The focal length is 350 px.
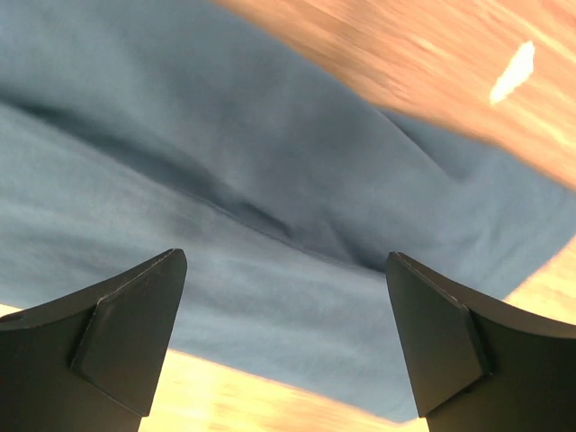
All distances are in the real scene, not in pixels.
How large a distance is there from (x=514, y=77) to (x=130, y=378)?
211 mm

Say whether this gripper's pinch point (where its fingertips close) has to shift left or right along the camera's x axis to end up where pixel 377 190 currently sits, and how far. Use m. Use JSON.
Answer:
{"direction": "right", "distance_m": 0.052}

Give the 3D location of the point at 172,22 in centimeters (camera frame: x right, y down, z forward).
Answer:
(-5.2, -8.5, 15.5)

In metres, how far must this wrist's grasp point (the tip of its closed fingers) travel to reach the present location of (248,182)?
0.056

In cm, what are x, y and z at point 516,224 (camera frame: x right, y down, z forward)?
(13.8, 0.5, 21.2)

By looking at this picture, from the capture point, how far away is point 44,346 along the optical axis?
2.55 inches

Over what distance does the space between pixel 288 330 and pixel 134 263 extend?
0.106 meters

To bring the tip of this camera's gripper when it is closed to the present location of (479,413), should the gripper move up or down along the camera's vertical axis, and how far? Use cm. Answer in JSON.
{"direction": "down", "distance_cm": 2.6}

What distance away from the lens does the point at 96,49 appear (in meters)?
0.157

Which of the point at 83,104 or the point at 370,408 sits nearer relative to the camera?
the point at 83,104

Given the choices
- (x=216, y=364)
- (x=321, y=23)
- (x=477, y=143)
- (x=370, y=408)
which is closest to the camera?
(x=321, y=23)

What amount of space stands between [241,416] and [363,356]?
105 millimetres

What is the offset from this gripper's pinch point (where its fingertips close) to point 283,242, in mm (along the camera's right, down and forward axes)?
(0, -2, 56)

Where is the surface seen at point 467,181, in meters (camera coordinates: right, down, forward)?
(0.101, -0.019, 0.198)

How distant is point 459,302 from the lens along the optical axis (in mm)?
87

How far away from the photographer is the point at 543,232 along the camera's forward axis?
0.709 feet

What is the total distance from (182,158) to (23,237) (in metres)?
0.101

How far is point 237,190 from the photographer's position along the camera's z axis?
0.623 feet

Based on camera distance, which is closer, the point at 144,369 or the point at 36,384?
the point at 36,384

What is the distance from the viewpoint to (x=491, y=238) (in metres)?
0.215

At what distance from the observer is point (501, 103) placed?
7.13 inches

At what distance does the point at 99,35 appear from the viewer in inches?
6.08

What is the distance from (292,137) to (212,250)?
0.261 ft

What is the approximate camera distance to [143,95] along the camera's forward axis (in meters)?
0.166

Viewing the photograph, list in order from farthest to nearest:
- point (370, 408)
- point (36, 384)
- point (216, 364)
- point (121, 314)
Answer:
1. point (370, 408)
2. point (216, 364)
3. point (121, 314)
4. point (36, 384)

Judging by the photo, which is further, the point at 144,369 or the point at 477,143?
the point at 477,143

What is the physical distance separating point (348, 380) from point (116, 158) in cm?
21.5
